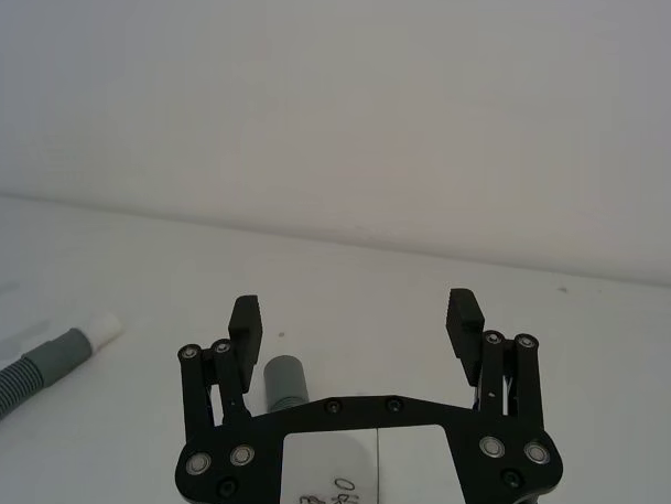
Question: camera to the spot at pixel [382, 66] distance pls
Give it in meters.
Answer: ~0.376 meters.

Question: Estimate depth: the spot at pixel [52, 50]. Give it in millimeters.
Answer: ~424 millimeters.

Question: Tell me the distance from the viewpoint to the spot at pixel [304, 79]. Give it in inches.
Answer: ~15.5 inches.

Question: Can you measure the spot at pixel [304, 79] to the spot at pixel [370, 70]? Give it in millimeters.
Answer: ~61 millimeters.

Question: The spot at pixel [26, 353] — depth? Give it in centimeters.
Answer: ~29.0 centimeters.

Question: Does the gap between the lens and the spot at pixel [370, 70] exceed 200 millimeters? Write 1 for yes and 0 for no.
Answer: 1

